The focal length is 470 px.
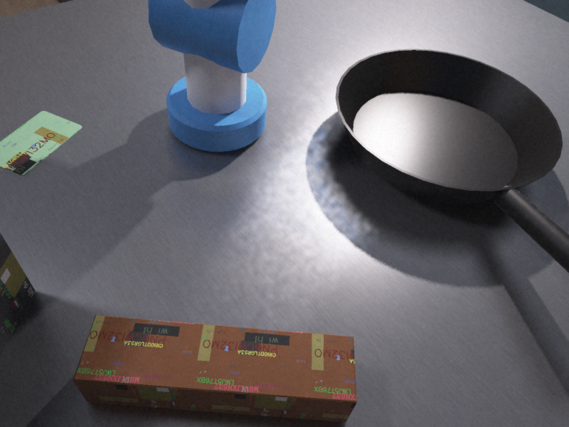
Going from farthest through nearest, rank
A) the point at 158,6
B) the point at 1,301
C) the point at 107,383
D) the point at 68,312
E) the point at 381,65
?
the point at 381,65 → the point at 158,6 → the point at 68,312 → the point at 1,301 → the point at 107,383

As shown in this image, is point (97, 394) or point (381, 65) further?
point (381, 65)

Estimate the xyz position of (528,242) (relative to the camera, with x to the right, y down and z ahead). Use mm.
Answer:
(234, 28, 454)

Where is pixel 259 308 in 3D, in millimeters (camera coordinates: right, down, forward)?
(-20, 77, 384)

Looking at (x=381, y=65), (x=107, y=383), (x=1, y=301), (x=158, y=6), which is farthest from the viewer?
(x=381, y=65)

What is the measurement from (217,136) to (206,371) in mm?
249

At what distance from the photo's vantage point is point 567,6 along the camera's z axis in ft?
4.562

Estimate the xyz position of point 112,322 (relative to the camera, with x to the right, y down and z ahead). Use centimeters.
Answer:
(-11.7, 7.4, 32.3)

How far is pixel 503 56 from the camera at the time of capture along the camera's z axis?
2.222ft

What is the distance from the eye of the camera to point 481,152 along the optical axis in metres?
0.528

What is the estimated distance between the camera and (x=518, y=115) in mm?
548

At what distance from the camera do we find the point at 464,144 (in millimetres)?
535

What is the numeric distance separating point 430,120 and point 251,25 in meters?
0.254

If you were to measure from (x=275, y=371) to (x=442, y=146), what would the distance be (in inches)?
13.24

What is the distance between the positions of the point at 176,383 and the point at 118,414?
5.8 cm

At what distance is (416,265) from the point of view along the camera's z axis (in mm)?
425

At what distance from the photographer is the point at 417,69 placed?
58.9cm

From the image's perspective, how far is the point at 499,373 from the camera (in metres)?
0.365

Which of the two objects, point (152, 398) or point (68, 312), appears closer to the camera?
point (152, 398)

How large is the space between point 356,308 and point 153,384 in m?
0.172

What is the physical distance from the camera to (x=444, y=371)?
0.362 meters

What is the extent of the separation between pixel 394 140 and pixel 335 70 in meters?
0.150

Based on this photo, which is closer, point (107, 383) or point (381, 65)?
point (107, 383)
